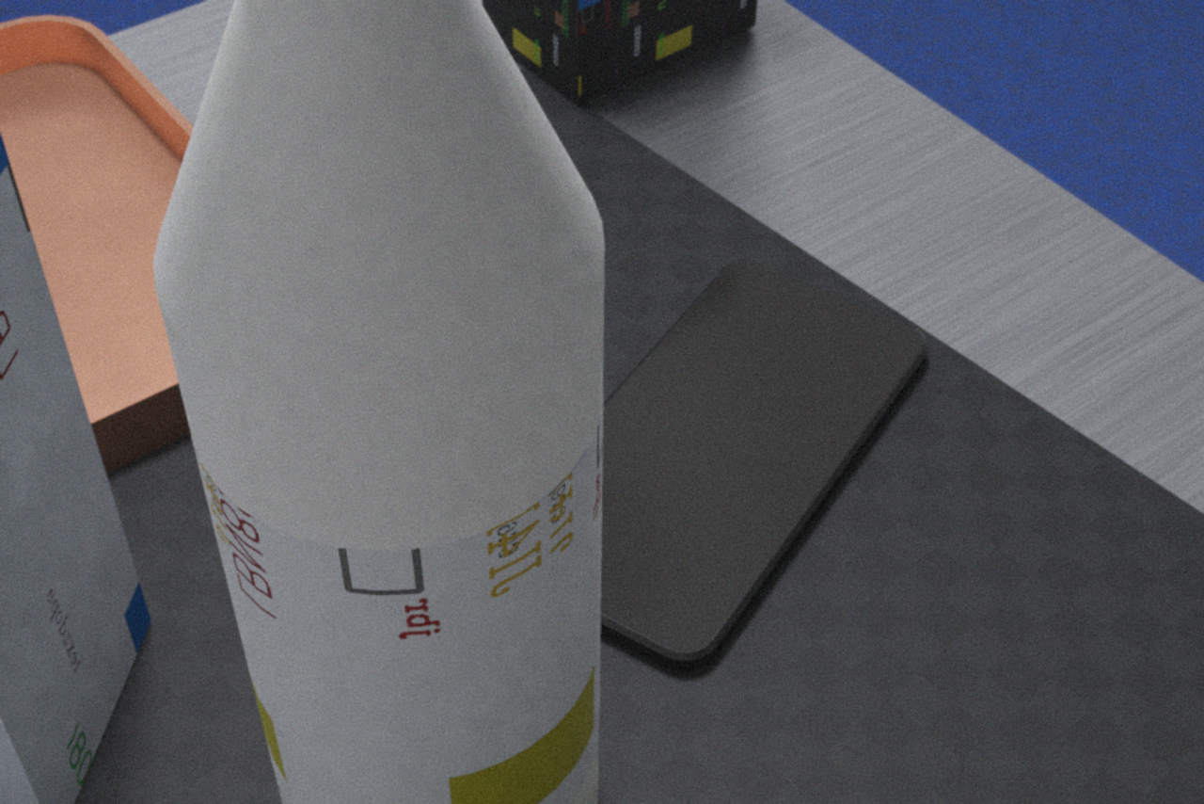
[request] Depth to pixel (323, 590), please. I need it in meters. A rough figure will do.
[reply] 0.29
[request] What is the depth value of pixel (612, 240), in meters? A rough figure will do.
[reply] 0.57
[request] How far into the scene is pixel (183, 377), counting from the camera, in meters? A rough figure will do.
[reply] 0.28
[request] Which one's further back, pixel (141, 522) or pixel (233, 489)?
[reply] pixel (141, 522)
